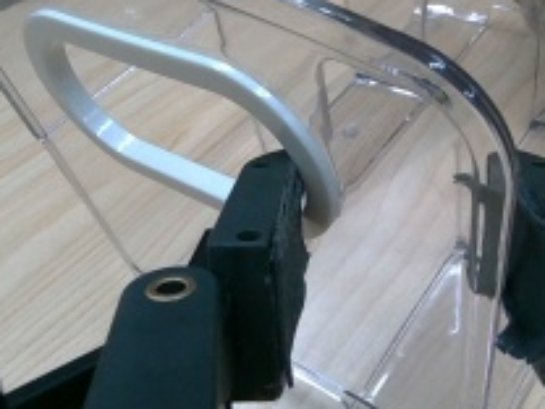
[request] Give an estimate of the distance between the point at [357, 378] and the point at [32, 208]. Give it in millimeters. Answer in a sentence.
[reply] The 3D distance between the point at [357, 378] and the point at [32, 208] comes to 185 mm.
[request] Along the viewing direction, how far away is the point at [116, 373]? Give it in millimeters. Answer in a sentence.
[reply] From the viewpoint of this photo, the point at [116, 373] is 63 mm away.
[request] What is the depth value of the point at [32, 208]? Give it in millimeters. Answer in a sentence.
[reply] The camera sees the point at [32, 208] at a depth of 294 mm.
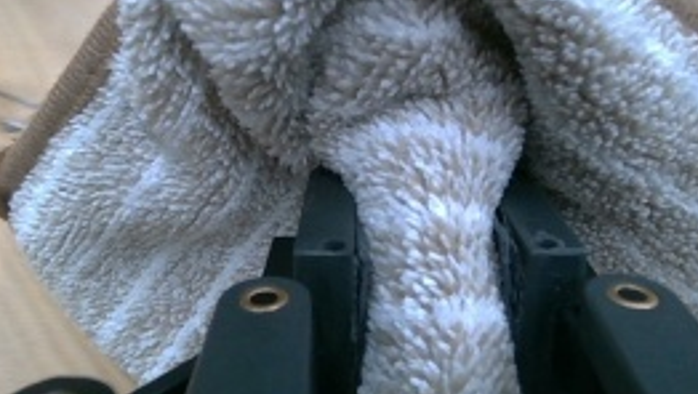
[request] Give an estimate of the distance between the point at [235, 30] and the point at [696, 254]. Give it in millimeters. Answer in a sentence.
[reply] The 3D distance between the point at [235, 30] and the point at [696, 254] comes to 73 mm.
[request] Along the viewing direction, how far away is the point at [686, 222]? Give it in millimeters. Answer in a sentence.
[reply] From the viewpoint of this photo, the point at [686, 222] is 82 mm away.
[request] What is the depth value of the point at [334, 270]? Give it in millimeters. Answer in a sentence.
[reply] The camera sees the point at [334, 270] at a depth of 72 mm.
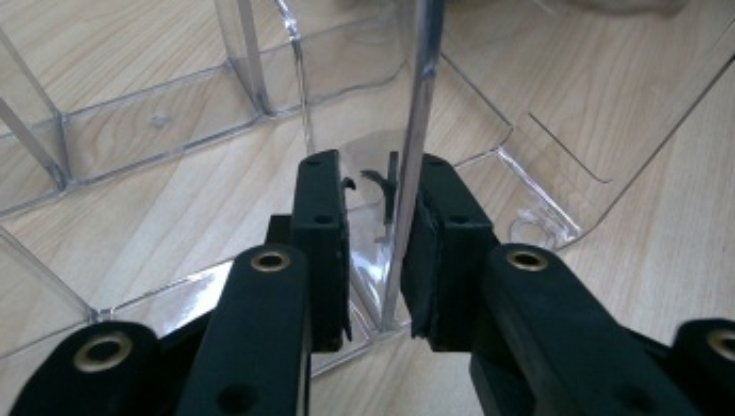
[request] Give an estimate of the distance between the point at [565, 197] and the point at [92, 28]. Give it in millimeters. Answer in a sentence.
[reply] The 3D distance between the point at [565, 197] and the point at [92, 28] comes to 238 mm.
[request] Along the viewing direction, how far away is the point at [73, 99]? Give it in millimeters. Answer in a sentence.
[reply] From the viewpoint of this photo, the point at [73, 99] is 197 mm away.
[request] What is the depth value of the point at [565, 197]? Give it in millimeters. Answer in a sentence.
[reply] The camera sees the point at [565, 197] at a depth of 174 mm.
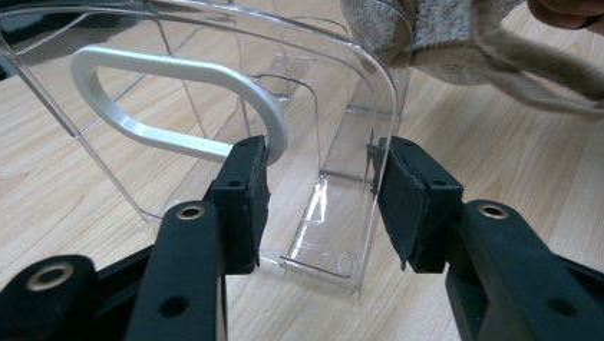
[request] Give an estimate of the distance between the point at [445, 238] and the point at [458, 251]. Give it in millimeters. Answer in a sentence.
[reply] The 3D distance between the point at [445, 238] and the point at [458, 251] comes to 5 mm.
[request] Along the viewing direction, how far away is the point at [402, 214]? Give it in millimeters. Answer in a sentence.
[reply] From the viewpoint of this photo, the point at [402, 214] is 91 mm away.
[request] What is the depth value of the point at [458, 251]? Give it in millimeters. Answer in a sentence.
[reply] The camera sees the point at [458, 251] at a depth of 77 mm.
